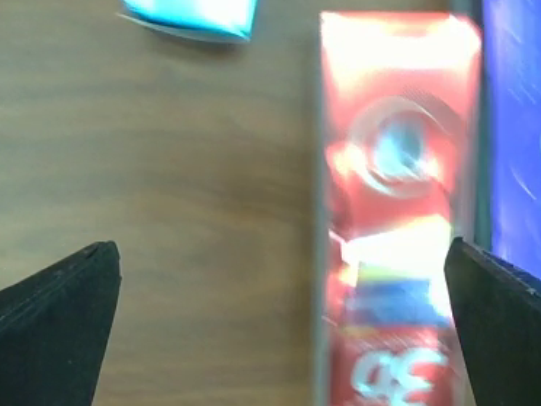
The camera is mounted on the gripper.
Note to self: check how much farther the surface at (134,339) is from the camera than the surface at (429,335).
Roughly 3.8 centimeters.

